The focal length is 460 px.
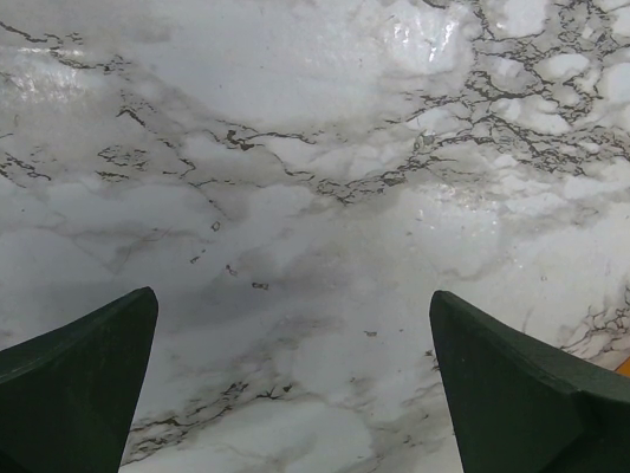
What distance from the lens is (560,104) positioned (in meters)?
0.193

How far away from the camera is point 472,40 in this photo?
0.172m

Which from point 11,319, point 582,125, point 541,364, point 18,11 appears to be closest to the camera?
point 541,364

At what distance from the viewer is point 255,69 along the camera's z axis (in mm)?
150

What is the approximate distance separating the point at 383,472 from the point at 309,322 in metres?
0.095

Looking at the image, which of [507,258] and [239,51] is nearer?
[239,51]

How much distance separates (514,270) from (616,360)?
0.103 meters

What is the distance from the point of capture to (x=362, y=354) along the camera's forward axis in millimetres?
197

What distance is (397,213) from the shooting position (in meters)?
0.183

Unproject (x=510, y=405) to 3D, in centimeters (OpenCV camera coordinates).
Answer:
(3.8, 3.3, 8.9)

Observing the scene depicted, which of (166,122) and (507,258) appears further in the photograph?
(507,258)

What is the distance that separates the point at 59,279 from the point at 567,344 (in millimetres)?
235

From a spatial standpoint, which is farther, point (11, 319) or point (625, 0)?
point (625, 0)

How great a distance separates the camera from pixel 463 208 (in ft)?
0.630

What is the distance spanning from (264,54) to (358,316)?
0.106m

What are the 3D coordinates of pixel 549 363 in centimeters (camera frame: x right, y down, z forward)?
(4.4, 2.4, 8.6)

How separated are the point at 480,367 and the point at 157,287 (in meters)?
0.108

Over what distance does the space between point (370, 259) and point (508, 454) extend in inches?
4.00

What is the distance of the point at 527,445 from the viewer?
0.082 metres

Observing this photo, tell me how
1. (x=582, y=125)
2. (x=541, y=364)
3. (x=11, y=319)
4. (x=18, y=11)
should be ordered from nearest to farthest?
(x=541, y=364) → (x=18, y=11) → (x=11, y=319) → (x=582, y=125)

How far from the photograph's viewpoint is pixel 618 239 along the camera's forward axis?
0.227 metres

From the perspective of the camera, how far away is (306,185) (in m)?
0.167

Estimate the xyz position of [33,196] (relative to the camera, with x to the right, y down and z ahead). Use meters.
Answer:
(-0.086, -0.012, 0.140)
